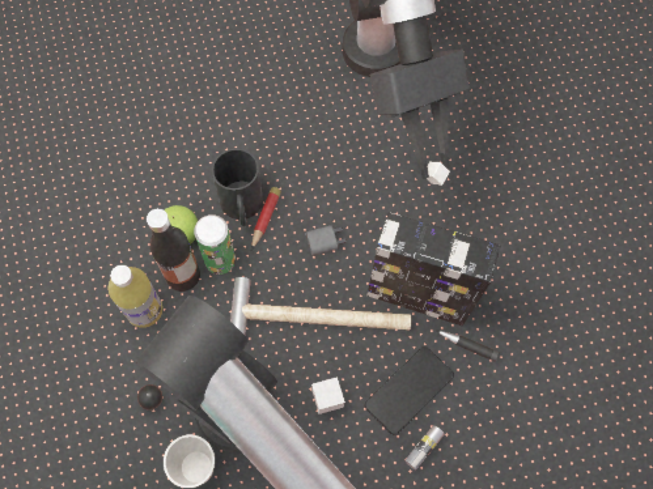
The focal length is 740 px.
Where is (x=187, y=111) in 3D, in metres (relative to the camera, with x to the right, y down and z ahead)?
(-0.262, -0.251, 1.385)

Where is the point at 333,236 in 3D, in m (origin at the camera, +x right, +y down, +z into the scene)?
(0.010, -0.014, 1.264)

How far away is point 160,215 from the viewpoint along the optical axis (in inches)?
41.17

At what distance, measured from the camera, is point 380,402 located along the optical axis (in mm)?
1172

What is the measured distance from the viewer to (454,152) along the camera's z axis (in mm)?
1358

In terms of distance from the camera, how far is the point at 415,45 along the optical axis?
1.047 m

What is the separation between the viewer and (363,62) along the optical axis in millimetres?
1390

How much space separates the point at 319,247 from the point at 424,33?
392mm

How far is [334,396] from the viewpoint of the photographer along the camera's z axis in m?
1.142

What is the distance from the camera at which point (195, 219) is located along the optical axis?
124.6cm

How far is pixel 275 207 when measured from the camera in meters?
1.310

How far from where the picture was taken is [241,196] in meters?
1.208

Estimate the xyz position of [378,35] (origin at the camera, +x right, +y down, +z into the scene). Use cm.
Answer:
(9.2, -37.3, 134.5)
